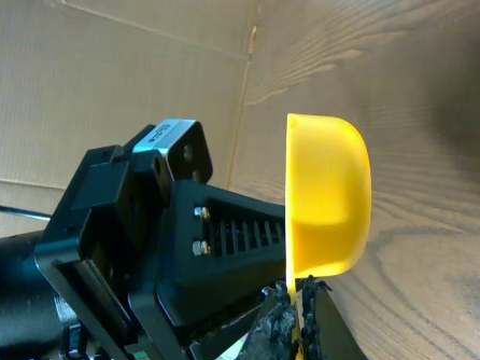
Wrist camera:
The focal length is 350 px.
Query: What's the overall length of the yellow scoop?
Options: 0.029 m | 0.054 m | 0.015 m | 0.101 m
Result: 0.054 m
